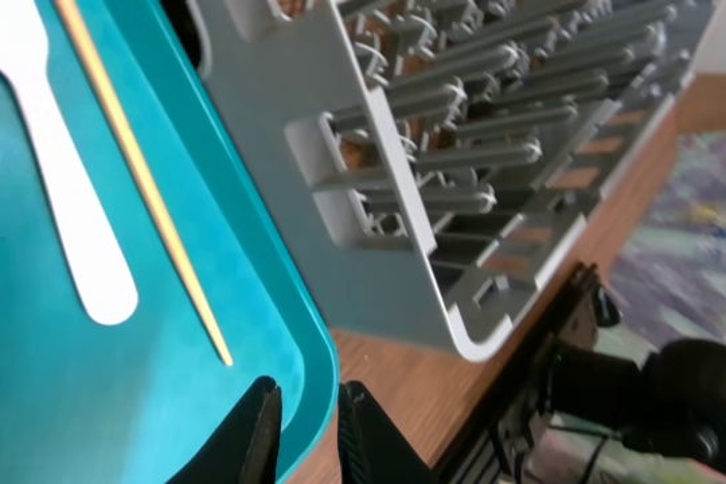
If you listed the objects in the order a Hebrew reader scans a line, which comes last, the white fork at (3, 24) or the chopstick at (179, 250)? the white fork
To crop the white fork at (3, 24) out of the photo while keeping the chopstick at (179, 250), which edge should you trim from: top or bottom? top
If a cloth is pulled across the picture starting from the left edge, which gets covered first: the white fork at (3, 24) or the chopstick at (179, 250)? the white fork
